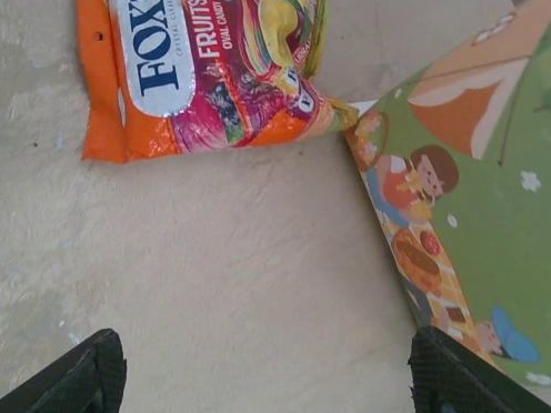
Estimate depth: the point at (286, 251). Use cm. Somewhere near 26.7 centimetres.
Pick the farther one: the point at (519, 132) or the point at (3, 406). Farther: the point at (519, 132)
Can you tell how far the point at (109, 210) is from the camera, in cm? 21.9 centimetres or so.
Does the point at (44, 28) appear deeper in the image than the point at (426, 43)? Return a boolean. False
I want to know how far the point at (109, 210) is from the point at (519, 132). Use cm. Close to 19.6 centimetres.
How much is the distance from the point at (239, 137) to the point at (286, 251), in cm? 7.6 centimetres or so.
